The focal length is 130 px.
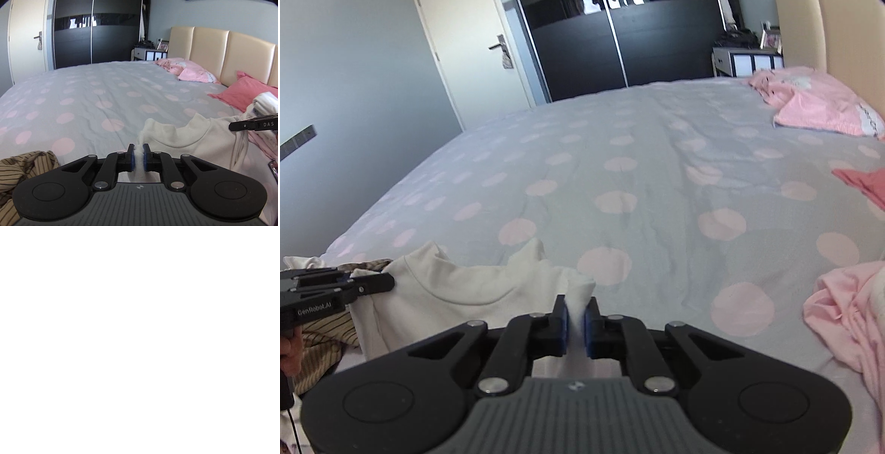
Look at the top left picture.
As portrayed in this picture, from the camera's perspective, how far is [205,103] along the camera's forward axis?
0.628 meters

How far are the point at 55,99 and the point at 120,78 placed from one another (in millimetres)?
466

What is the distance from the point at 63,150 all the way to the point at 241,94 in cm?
93.3

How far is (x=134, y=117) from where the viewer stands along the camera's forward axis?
47.1cm

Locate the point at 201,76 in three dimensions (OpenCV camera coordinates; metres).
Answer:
(0.531, -0.340, 0.988)

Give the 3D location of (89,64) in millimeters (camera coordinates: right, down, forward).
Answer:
(-554, -562, 1270)

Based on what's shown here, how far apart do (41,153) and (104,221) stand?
0.286m

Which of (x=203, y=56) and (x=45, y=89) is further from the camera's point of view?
(x=203, y=56)

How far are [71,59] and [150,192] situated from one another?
2.456 m

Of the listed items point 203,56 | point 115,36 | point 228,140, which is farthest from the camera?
point 115,36

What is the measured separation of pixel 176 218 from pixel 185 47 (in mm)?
1658

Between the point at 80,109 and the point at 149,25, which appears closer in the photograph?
the point at 80,109

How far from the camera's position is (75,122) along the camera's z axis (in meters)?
0.414

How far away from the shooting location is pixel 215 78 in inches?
40.13

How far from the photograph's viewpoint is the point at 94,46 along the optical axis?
6.430 feet

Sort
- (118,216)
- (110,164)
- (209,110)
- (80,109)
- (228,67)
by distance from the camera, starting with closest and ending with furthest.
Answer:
(118,216), (110,164), (80,109), (209,110), (228,67)

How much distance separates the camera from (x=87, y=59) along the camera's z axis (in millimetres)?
2038

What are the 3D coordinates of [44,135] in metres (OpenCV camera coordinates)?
(-0.317, 0.063, 0.339)

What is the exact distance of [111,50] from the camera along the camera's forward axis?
211.1 centimetres

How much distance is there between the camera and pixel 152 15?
1.918m

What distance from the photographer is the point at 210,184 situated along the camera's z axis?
5.5 cm

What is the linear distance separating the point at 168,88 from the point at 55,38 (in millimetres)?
2177

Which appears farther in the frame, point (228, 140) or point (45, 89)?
point (45, 89)
